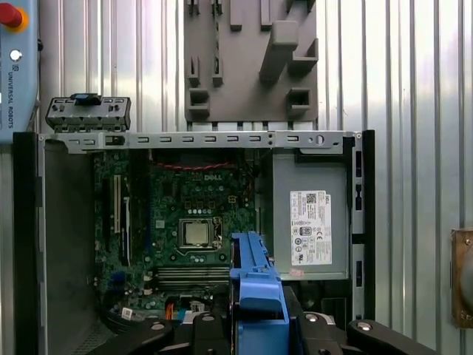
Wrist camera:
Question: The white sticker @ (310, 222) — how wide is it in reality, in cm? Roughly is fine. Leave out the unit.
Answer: 4

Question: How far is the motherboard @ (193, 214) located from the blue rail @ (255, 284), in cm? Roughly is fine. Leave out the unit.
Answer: 32

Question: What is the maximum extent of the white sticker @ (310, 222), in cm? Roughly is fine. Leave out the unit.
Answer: 8

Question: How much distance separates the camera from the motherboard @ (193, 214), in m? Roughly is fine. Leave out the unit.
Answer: 0.44

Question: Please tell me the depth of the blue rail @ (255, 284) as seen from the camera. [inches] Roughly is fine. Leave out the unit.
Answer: 5

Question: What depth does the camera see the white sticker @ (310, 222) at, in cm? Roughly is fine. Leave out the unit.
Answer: 30

